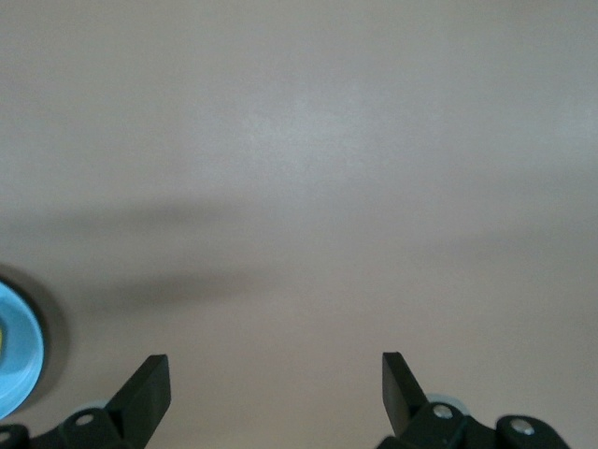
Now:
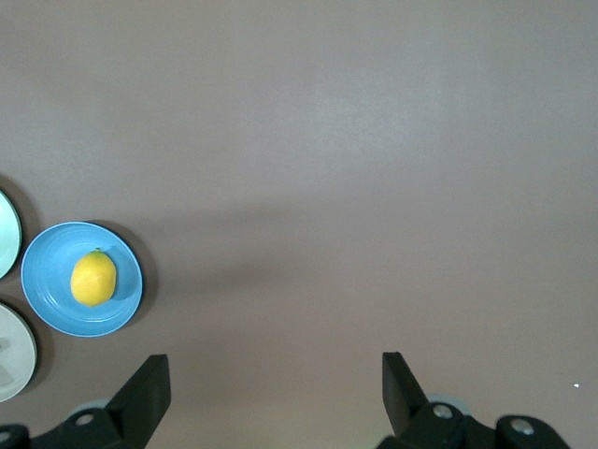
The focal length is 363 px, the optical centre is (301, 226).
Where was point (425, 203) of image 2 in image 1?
[420, 247]
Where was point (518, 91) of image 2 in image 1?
[524, 123]
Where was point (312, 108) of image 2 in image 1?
[290, 125]
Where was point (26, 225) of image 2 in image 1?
out of view
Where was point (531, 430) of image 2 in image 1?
on the gripper
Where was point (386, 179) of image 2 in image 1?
[376, 217]
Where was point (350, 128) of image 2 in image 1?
[337, 153]
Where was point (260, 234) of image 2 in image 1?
[215, 283]
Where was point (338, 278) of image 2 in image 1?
[314, 338]
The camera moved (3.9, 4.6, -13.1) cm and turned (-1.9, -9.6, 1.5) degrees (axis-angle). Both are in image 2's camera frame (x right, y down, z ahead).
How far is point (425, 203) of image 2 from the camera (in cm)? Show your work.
In image 1: (420, 247)
Lens distortion: small
Without the rotation = (420, 247) rotated by (1.9, 9.6, -1.5) degrees = (492, 232)
Parallax in x = 492 - 425 = 67 px
Pixels from centre = 492 - 301 = 191 px
Depth = (focal length * move right - pixels from centre * move ahead) / parallax = (363 * 3.9 - 191 * (-13.1)) / 67 = (1415.7 - (-2502.1)) / 67 = 3917.8 / 67 = 58.5 cm
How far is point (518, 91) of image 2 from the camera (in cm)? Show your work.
In image 1: (524, 123)
Lens distortion: small
Without the rotation = (524, 123) rotated by (1.9, 9.6, -1.5) degrees = (618, 88)
Parallax in x = 618 - 518 = 100 px
Pixels from centre = 618 - 301 = 317 px
Depth = (focal length * move right - pixels from centre * move ahead) / parallax = (363 * 3.9 - 317 * (-13.1)) / 100 = (1415.7 - (-4152.7)) / 100 = 5568.4 / 100 = 55.7 cm
